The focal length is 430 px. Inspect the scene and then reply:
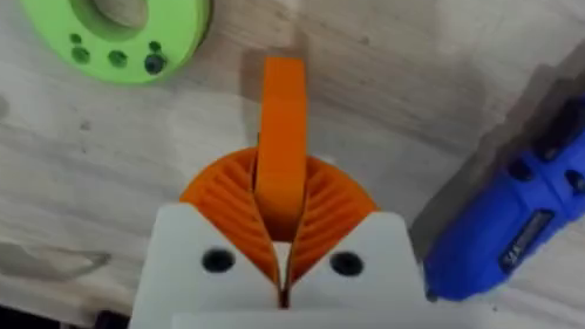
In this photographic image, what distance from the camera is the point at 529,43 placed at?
0.220 meters

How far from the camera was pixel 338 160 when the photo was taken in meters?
0.271

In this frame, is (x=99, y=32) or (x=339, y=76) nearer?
(x=99, y=32)

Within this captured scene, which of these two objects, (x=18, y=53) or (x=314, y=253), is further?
(x=18, y=53)

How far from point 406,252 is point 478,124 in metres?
0.141

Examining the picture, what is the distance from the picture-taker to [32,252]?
0.342 metres

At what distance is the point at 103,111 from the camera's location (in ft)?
0.838

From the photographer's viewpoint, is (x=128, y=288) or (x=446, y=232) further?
(x=128, y=288)

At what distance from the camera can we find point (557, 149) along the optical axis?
22.3 centimetres

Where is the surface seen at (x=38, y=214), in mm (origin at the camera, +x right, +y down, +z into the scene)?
(-192, 38, 315)

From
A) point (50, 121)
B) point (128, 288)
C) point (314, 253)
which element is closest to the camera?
point (314, 253)

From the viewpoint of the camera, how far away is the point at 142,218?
0.311 m

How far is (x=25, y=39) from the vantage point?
227 millimetres

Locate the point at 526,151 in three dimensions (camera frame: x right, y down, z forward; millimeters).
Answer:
(126, -7, 237)

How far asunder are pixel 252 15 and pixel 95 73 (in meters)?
0.087

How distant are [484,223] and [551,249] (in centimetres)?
9.6

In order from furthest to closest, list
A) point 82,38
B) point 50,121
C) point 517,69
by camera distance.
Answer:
1. point 50,121
2. point 517,69
3. point 82,38

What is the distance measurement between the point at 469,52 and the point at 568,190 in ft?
0.284

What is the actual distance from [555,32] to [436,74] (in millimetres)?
57

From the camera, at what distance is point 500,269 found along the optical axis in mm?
260

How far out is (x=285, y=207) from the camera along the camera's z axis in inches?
6.84

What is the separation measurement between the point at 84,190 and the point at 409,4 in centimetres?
24.1

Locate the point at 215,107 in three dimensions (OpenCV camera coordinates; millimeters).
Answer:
(-46, -34, 250)
